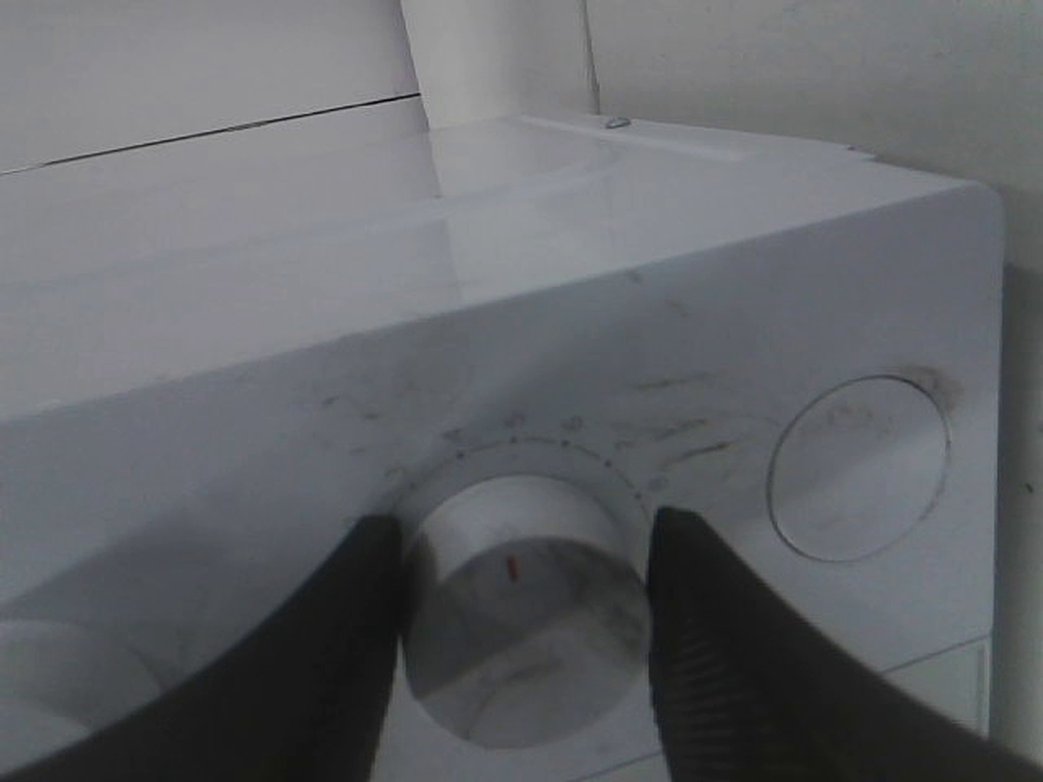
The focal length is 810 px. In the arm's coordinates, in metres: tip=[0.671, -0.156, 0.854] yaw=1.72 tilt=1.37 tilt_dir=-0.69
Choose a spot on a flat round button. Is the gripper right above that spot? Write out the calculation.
Flat round button: pixel (856, 470)
Spot straight below the gripper: (522, 569)
Gap right in the picture ≈ -0.005 m (measured parallel to the ground, though from here the point appears right of the landing spot)
Gap up in the picture ≈ -0.016 m (measured parallel to the ground, though from here the point appears above the landing spot)
Picture right, in the arm's axes = (cos(yaw), sin(yaw)) = (cos(1.72), sin(1.72)) = (-0.149, 0.989)
Picture up, in the arm's axes = (-sin(yaw), cos(yaw)) = (-0.989, -0.149)
Move = gap right × picture right + gap up × picture up = -0.005 × (-0.149, 0.989) + (-0.016) × (-0.989, -0.149) = (0.017, -0.003) m
Goal = tip + move = (0.671, -0.156) + (0.017, -0.003) = (0.688, -0.159) m
Length of the move = √(0.017² + (-0.003)²) = 0.017 m
Lined up (within 0.02 m)? 0.017 < 0.02, so yes
